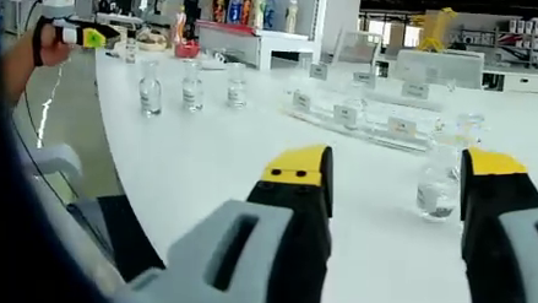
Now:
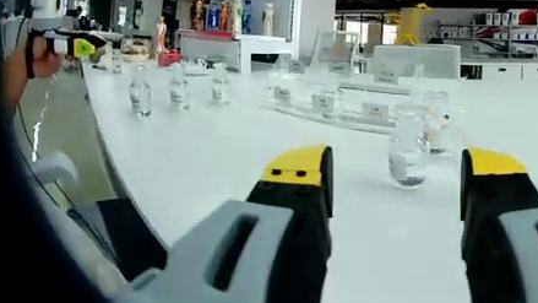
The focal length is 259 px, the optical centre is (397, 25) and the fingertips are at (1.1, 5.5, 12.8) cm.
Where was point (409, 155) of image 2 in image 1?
[440, 185]
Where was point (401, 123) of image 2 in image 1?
[435, 152]
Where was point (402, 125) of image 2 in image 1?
[436, 155]
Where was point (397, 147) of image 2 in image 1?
[428, 177]
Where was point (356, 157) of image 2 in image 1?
[380, 178]
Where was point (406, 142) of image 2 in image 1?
[438, 172]
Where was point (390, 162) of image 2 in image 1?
[419, 191]
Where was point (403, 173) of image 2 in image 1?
[433, 204]
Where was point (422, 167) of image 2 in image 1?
[452, 198]
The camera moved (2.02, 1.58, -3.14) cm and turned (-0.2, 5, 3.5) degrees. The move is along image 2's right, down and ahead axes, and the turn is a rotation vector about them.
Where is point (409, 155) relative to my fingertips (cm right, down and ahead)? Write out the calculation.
Match in image 1: (440, 185)
Lens distortion: too large to triangulate
Estimated depth ≈ 24.3 cm
Right of the camera ≈ 1.2 cm
Down from the camera ≈ 13.4 cm
Offset = (right, down, depth) − fingertips = (1.2, 13.4, 24.3) − (1.1, 5.5, 12.8) = (0.1, 7.9, 11.5) cm
Between the fingers? no
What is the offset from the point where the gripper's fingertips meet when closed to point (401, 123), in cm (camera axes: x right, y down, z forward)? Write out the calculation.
Match in image 1: (435, 152)
Lens distortion: too large to triangulate
Estimated depth ≈ 25.1 cm
Right of the camera ≈ 0.4 cm
Down from the camera ≈ 10.0 cm
Offset = (right, down, depth) − fingertips = (0.4, 10.0, 25.1) − (1.1, 5.5, 12.8) = (-0.7, 4.5, 12.3) cm
Between the fingers? no
